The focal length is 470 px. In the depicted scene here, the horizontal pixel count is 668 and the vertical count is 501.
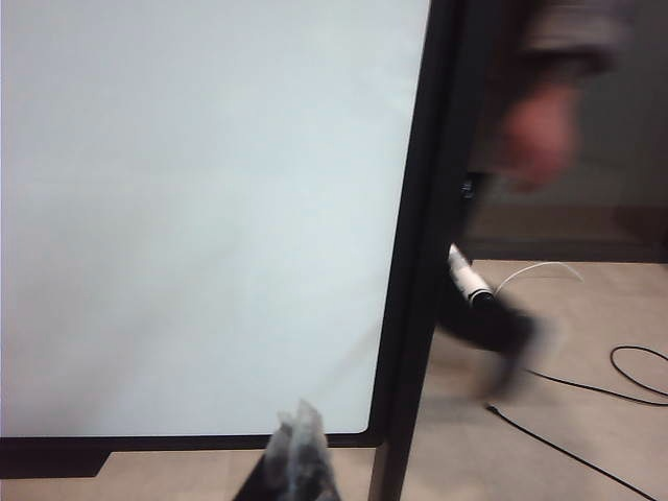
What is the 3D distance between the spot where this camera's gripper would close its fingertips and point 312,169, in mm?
221

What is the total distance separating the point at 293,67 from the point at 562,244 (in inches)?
90.99

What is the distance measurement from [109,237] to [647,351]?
75.46 inches

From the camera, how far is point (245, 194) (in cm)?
30.2

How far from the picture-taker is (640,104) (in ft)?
6.623

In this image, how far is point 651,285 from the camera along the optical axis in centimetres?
219.8

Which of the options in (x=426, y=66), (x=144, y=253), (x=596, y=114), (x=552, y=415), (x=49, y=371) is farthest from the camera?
(x=596, y=114)

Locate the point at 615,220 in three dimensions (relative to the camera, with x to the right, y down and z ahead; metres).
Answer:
(1.314, -0.135, 2.278)

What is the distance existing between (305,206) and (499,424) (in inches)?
48.60

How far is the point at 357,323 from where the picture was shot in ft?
1.162

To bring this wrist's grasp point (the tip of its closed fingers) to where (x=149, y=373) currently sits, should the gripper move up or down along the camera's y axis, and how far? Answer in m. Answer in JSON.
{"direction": "down", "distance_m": 0.055}

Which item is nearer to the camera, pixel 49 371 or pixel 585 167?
pixel 49 371

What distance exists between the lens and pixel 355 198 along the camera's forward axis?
31.0cm

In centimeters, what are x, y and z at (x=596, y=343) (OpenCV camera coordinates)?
(92.7, 34.3, 172.5)

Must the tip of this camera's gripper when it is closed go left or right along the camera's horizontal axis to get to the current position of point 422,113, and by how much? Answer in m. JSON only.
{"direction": "right", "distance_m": 0.058}

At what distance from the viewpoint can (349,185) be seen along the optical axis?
305 mm

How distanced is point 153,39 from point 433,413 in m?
1.286

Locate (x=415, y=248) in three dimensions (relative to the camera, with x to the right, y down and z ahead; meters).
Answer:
(0.052, 0.000, 0.322)

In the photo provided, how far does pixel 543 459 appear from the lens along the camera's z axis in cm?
123.0

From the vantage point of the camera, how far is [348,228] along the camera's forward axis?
319 mm

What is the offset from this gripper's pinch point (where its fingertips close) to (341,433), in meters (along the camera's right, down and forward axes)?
(0.010, 0.117, 0.301)

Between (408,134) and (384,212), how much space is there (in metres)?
0.053

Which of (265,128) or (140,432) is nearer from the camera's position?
(265,128)

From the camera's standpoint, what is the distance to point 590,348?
170.1 cm

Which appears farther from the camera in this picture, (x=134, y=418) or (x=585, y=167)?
(x=585, y=167)

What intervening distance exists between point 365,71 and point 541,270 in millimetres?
2181

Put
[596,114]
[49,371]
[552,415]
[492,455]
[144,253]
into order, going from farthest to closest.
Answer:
[596,114]
[552,415]
[492,455]
[49,371]
[144,253]
